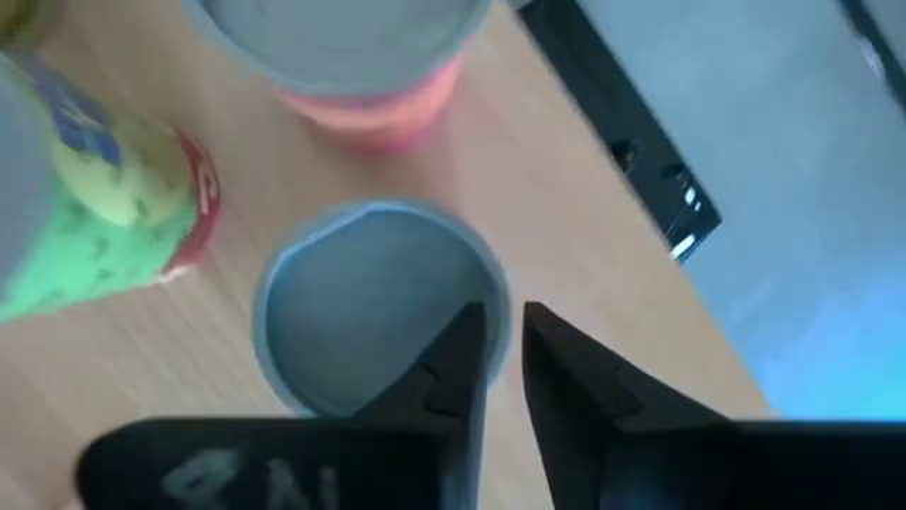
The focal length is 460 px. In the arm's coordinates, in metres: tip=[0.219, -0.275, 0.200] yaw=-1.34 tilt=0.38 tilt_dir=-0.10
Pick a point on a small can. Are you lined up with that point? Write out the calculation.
Small can: at (360, 306)
Where the gripper would land: (456, 304)
Gap right in the image ≈ -0.033 m
Gap up in the image ≈ 0.005 m
Image right, in the arm's axes = (cos(yaw), sin(yaw)) = (cos(-1.34), sin(-1.34)) = (0.229, -0.973)
Image up, in the arm's axes = (-sin(yaw), cos(yaw)) = (0.973, 0.229)
Move = gap right · image right + gap up · image up = -0.033 · (0.229, -0.973) + 0.005 · (0.973, 0.229) = (-0.003, 0.033) m
New position = tip + move = (0.219, -0.275) + (-0.003, 0.033) = (0.216, -0.242) m
Distance to move = √((-0.003)² + 0.033²) = 0.033 m
Lined up (within 0.02 m)? 0.033 ≥ 0.02, so no
